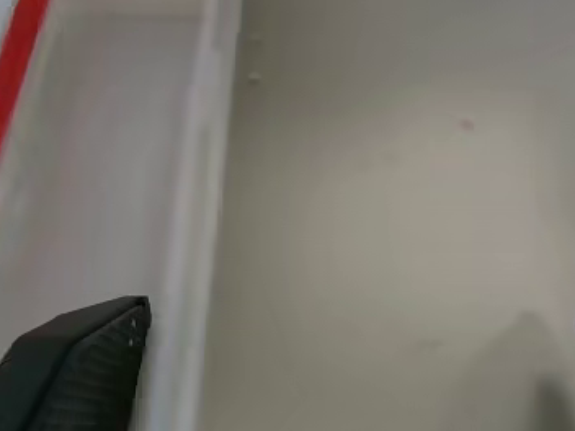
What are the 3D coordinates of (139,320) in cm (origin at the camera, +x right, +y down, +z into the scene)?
(-2.0, 1.5, 8.9)

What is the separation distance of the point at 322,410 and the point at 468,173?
0.178 feet

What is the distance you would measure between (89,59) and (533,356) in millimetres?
101

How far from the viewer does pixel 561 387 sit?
0.10m

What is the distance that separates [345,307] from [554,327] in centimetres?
3.6

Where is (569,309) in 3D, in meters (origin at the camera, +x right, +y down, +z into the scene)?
(0.048, 0.016, 0.107)

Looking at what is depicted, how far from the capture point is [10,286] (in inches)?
4.13

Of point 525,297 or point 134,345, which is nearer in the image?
point 134,345

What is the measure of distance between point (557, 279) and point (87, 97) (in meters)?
0.09

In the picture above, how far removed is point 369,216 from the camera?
0.12 meters

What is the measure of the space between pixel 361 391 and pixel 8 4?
0.346 feet

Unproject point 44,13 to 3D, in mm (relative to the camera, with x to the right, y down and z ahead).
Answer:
(-50, -41, 140)

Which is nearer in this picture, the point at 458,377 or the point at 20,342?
the point at 20,342

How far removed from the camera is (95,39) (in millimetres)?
136

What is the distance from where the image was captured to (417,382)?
102mm

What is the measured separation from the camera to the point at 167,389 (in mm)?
91

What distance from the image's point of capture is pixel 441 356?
4.11 inches

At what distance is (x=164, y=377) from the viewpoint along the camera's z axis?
92mm

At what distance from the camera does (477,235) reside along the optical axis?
4.58 inches

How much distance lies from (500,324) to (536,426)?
0.02m

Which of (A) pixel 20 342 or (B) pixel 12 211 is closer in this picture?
(A) pixel 20 342
